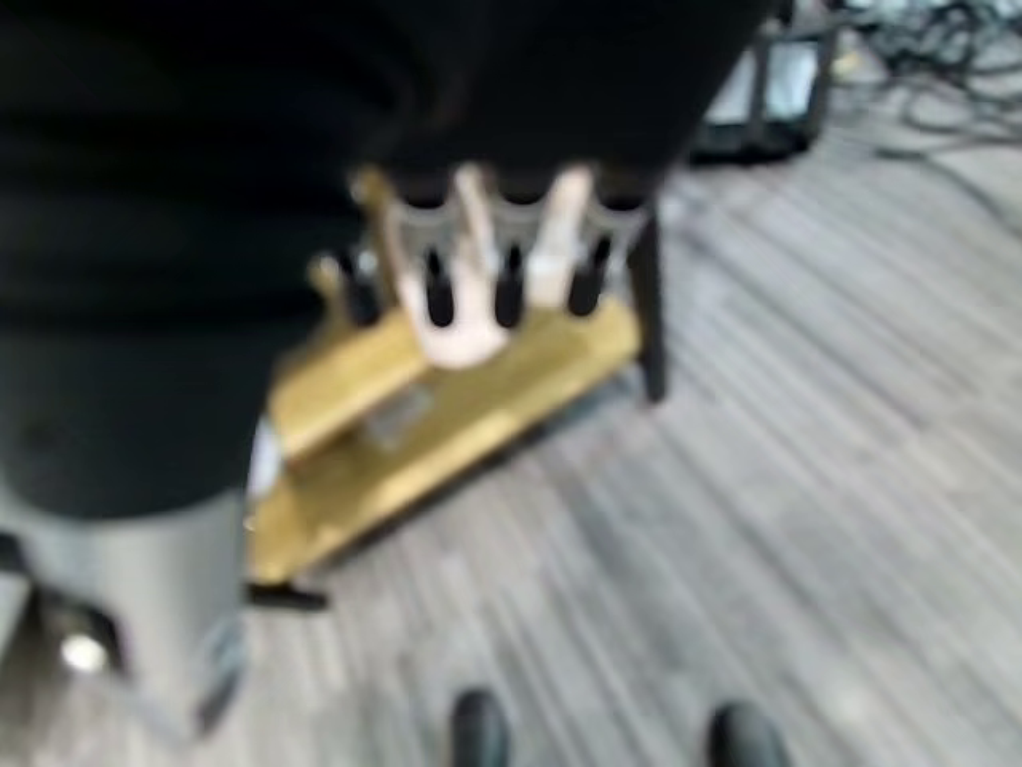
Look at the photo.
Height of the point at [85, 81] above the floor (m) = 0.615
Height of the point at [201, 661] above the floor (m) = 0.521
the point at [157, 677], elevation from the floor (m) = 0.524
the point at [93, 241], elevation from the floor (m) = 0.604
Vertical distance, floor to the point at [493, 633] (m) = 0.000
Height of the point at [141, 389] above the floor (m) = 0.587
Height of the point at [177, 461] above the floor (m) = 0.573
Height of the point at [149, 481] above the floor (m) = 0.572
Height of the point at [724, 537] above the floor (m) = 0.000
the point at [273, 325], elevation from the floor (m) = 0.583
